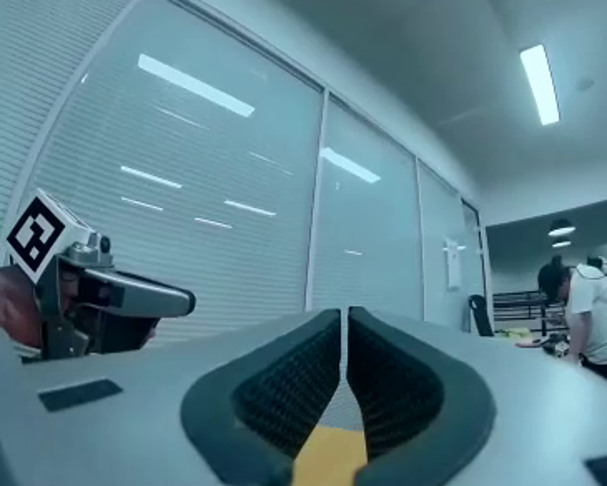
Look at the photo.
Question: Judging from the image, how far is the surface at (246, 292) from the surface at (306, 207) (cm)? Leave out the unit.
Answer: 47.2

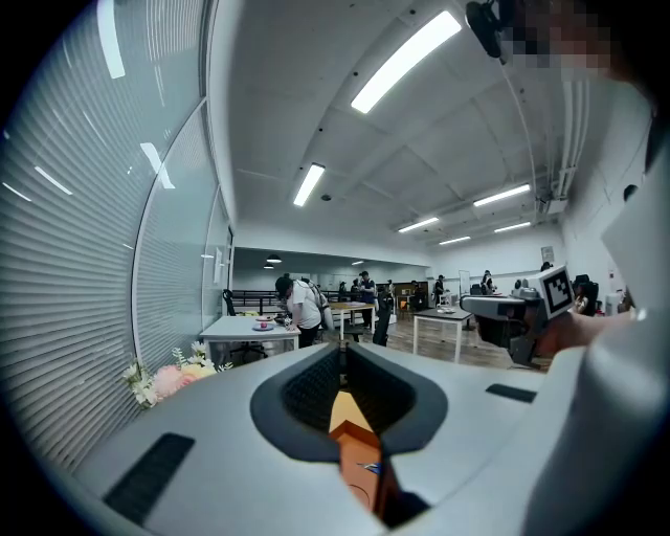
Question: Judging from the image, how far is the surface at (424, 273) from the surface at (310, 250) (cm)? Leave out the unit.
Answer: 421.2

